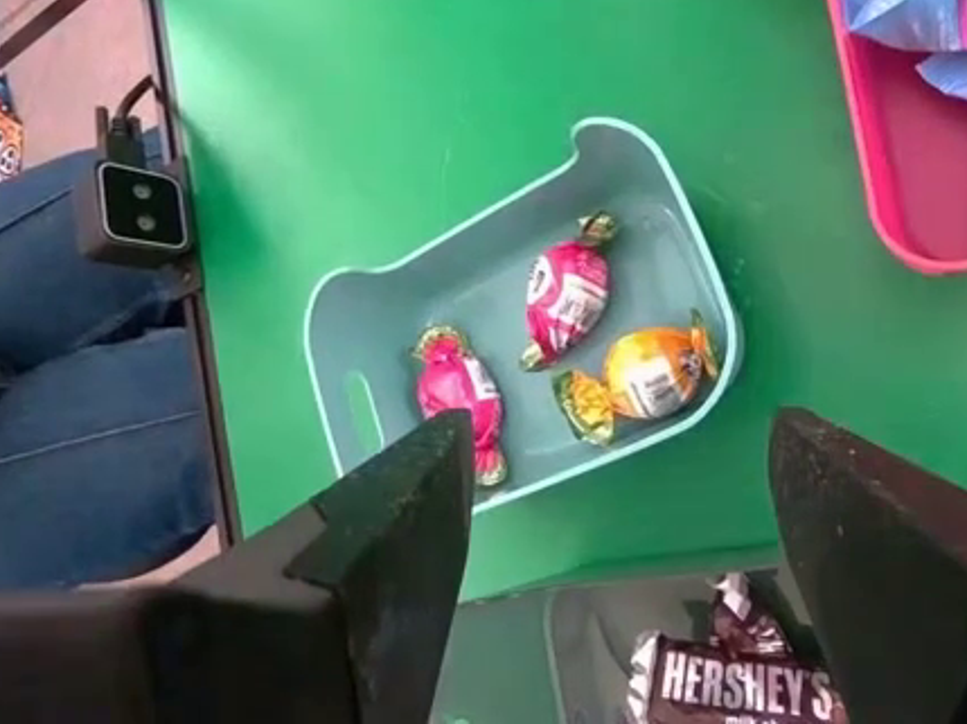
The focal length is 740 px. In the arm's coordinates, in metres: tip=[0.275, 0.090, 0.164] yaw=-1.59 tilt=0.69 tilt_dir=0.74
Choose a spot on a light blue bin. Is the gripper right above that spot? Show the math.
Light blue bin: at (348, 319)
Where the gripper would land: (825, 422)
Error right in the picture ≈ -0.171 m
Error up in the picture ≈ 0.039 m
Picture right, in the arm's axes = (cos(yaw), sin(yaw)) = (cos(-1.59), sin(-1.59)) = (-0.019, -1.000)
Picture up, in the arm's axes = (-sin(yaw), cos(yaw)) = (1.000, -0.019)
Move = error right * picture right + error up * picture up = -0.171 * (-0.019, -1.000) + 0.039 * (1.000, -0.019) = (0.042, 0.170) m
Goal = tip + move = (0.275, 0.090) + (0.042, 0.170) = (0.317, 0.260) m
Distance to move = sqrt(0.042^2 + 0.170^2) = 0.175 m
Lined up (within 0.02 m)? 0.175 >= 0.02, so no
